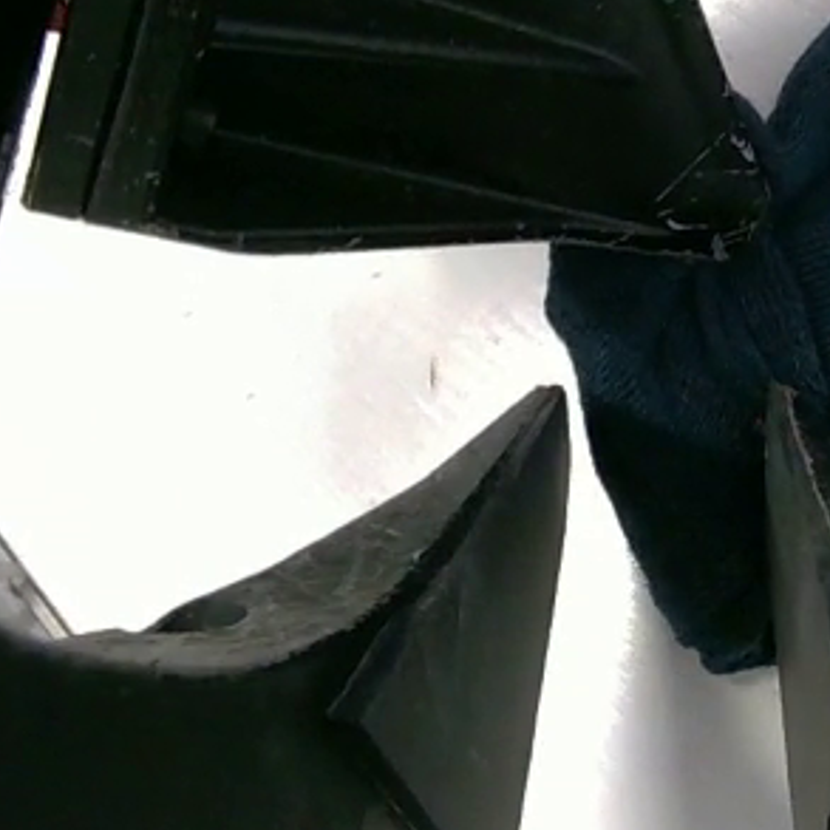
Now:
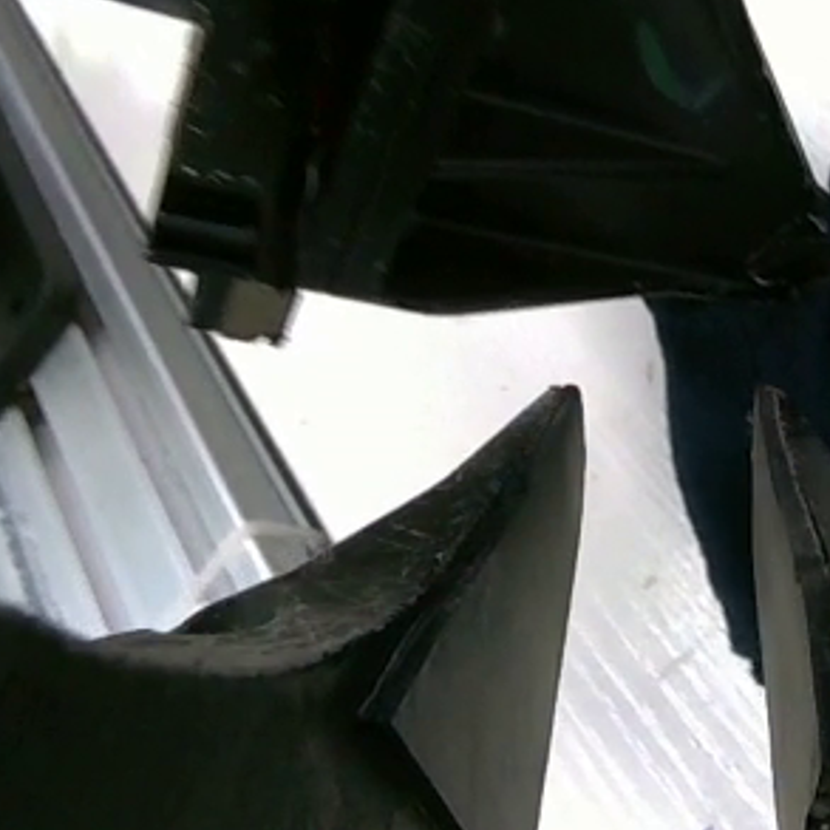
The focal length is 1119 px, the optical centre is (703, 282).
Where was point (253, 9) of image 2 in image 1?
moved
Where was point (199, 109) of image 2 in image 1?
moved
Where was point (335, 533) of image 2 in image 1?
[45, 580]
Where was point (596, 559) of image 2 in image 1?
hidden
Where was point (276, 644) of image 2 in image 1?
on the gripper
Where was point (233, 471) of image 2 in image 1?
out of view
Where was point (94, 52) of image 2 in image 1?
out of view
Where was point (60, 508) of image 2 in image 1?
out of view
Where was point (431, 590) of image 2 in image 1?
on the gripper
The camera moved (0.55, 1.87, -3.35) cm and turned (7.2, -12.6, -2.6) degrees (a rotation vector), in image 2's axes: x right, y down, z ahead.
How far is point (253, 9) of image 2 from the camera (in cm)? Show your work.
Same point in image 1: it moved, so can't triangulate
Depth ~ 10.2 cm
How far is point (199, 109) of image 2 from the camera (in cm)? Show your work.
Same point in image 1: it moved, so can't triangulate
Depth ~ 10.7 cm
